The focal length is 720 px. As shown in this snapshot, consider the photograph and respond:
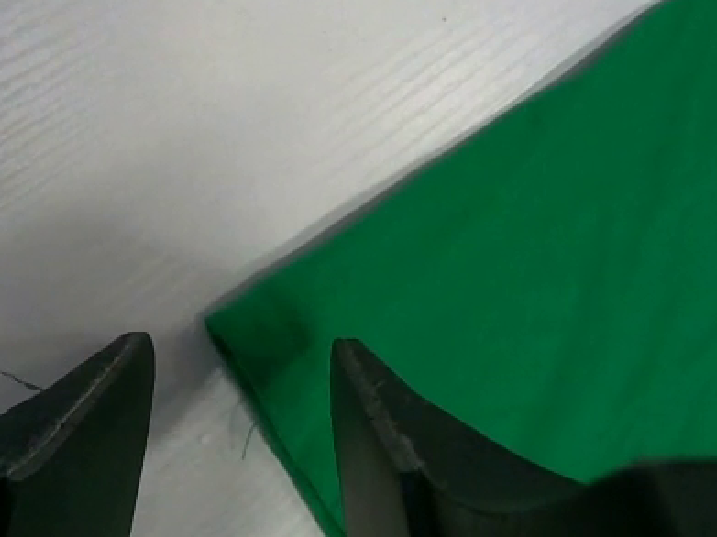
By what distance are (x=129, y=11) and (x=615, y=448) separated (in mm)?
210

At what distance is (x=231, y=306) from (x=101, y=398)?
5.7 centimetres

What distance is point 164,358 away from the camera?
15.2 cm

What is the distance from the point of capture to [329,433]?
18.1cm

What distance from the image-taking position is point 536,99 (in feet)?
0.672

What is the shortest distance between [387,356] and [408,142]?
55mm

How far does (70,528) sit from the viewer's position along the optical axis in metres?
0.087

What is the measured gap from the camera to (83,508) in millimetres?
93

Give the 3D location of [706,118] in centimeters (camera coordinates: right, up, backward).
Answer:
(11.6, 5.1, -25.5)

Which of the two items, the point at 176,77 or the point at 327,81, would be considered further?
the point at 327,81

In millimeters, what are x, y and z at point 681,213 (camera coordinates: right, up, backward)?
(108, 19, -256)

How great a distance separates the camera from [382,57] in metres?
0.174

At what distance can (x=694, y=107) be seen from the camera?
9.83 inches

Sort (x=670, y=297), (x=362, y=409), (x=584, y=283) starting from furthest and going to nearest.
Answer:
(x=670, y=297) → (x=584, y=283) → (x=362, y=409)

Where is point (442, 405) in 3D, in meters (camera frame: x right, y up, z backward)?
(0.023, -0.038, -0.202)

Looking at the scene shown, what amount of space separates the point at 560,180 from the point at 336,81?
0.262 ft

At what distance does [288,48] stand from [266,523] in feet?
0.372

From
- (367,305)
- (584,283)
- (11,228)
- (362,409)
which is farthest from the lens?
(584,283)

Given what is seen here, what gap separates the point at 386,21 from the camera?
0.566ft

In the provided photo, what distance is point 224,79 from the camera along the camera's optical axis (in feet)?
0.492

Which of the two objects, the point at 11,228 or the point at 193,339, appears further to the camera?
the point at 193,339

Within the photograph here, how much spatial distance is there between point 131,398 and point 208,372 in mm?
33

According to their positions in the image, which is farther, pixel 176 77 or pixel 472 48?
pixel 472 48
